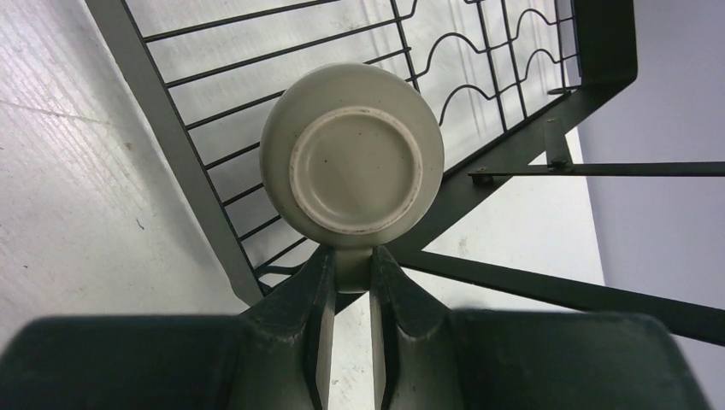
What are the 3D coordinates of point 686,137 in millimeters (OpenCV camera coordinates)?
(346, -72, 389)

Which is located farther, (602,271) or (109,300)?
(602,271)

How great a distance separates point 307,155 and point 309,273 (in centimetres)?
3.5

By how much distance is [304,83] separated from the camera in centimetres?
11.4

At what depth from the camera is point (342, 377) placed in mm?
243

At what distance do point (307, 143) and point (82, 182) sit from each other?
10.6 cm

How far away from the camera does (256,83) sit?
0.19 metres

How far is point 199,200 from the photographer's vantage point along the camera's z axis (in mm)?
137

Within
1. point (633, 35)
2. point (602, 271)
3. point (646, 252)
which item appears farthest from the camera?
point (602, 271)

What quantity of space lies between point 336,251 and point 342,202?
0.02m

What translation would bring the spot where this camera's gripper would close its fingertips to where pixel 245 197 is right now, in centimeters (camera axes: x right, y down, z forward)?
(-5.6, -2.2, 4.1)

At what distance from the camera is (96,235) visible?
0.504ft

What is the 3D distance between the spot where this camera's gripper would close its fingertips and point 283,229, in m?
0.07

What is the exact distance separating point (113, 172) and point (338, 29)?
0.461 feet

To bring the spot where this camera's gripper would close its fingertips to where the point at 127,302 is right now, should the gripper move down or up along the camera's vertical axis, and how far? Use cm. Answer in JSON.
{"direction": "down", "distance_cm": 2.5}

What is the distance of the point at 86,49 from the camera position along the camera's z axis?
0.482 ft

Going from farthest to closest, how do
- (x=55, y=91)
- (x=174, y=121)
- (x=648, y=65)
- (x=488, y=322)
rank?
1. (x=648, y=65)
2. (x=55, y=91)
3. (x=174, y=121)
4. (x=488, y=322)

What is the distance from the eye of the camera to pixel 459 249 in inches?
12.41

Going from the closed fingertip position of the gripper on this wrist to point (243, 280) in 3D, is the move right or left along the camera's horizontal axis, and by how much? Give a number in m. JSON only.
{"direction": "left", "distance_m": 0.042}

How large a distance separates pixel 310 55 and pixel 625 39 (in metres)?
0.32

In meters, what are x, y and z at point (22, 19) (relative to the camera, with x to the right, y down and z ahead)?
(-0.124, -0.068, 0.135)

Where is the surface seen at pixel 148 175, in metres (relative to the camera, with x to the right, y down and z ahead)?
(-0.094, -0.013, 0.164)

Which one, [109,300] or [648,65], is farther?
[648,65]

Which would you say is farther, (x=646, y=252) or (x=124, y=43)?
(x=646, y=252)

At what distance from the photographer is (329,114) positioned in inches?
4.26

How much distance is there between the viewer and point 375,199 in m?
0.12

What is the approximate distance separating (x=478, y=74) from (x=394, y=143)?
0.23m
